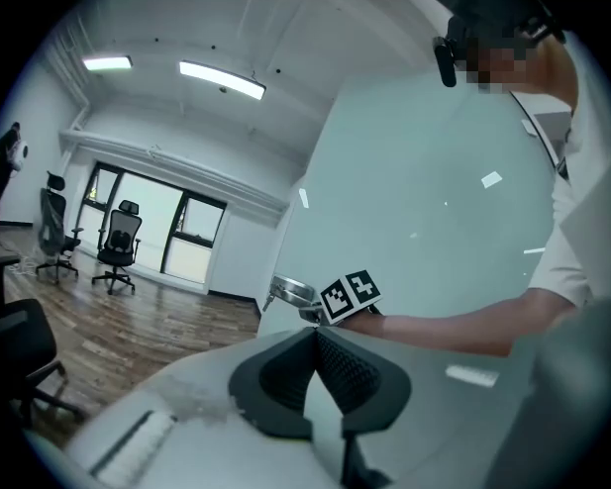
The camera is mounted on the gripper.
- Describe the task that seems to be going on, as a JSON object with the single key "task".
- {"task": "handling items at a pale tabletop with grippers"}
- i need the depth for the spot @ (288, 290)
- 0.45 meters
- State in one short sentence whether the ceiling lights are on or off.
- The ceiling lights are on.
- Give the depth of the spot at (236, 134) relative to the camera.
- 2.29 meters
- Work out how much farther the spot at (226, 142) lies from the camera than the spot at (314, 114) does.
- 0.38 meters
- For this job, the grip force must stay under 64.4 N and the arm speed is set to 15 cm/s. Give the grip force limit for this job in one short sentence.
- The grip force limit is 64.4 N.
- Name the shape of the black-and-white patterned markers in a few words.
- Flat squares
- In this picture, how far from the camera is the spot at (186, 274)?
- 2.33 meters
